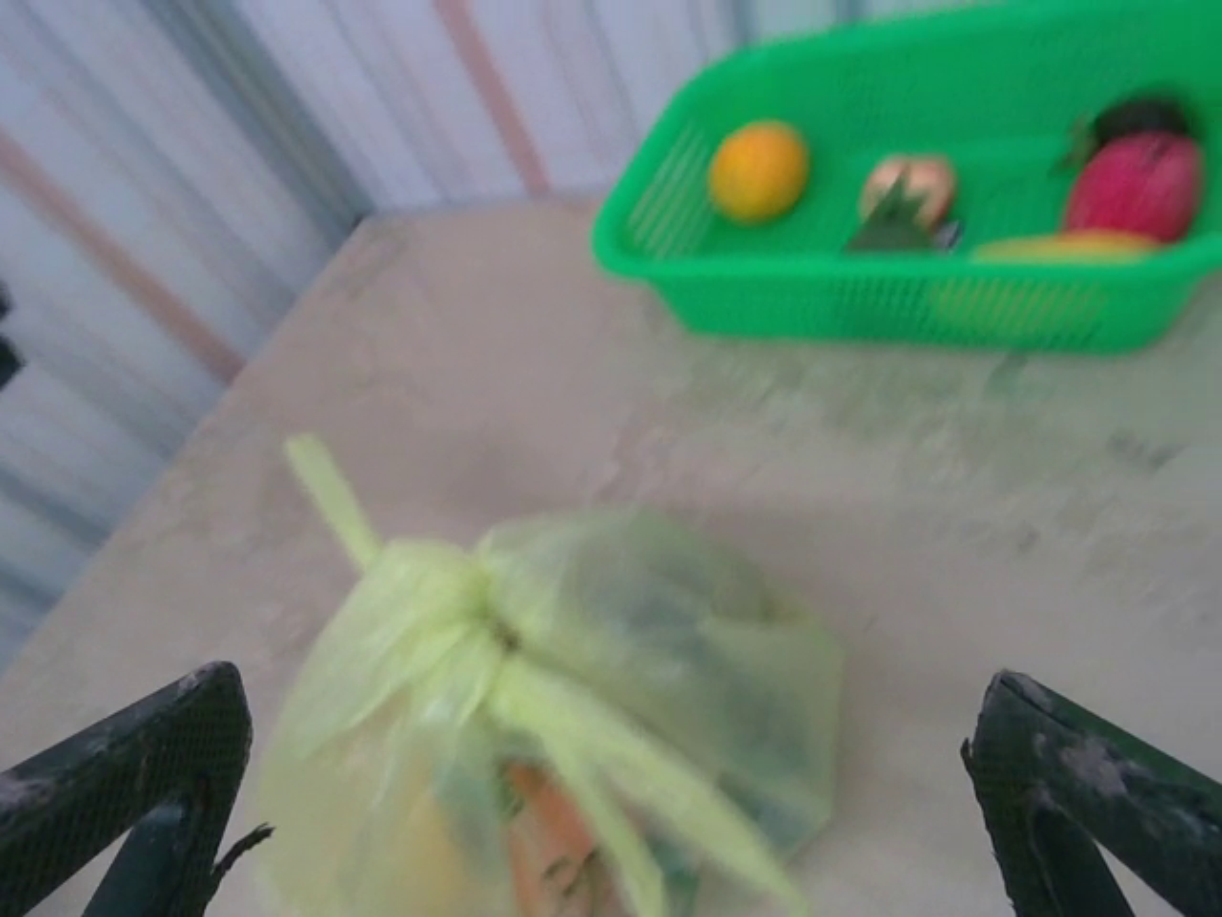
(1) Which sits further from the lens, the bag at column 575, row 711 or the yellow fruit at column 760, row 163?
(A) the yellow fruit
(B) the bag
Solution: (A) the yellow fruit
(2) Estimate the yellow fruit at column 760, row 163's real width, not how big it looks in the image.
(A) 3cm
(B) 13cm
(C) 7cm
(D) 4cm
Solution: (C) 7cm
